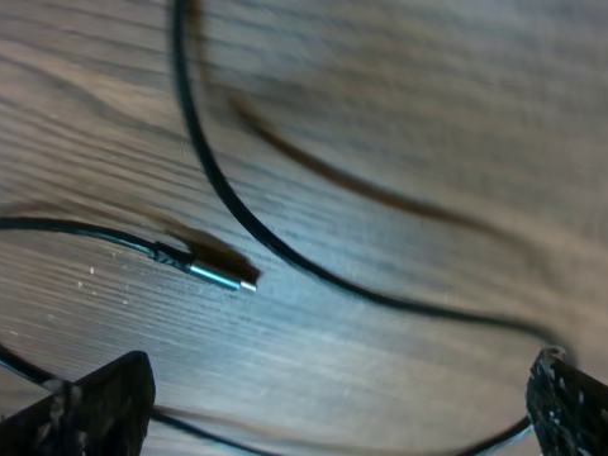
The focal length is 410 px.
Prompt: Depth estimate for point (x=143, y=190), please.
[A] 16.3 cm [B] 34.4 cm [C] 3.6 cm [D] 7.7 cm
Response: A

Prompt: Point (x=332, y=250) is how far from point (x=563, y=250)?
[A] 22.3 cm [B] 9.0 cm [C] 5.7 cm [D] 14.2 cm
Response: B

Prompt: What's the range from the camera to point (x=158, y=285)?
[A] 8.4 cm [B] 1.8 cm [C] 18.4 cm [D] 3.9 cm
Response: C

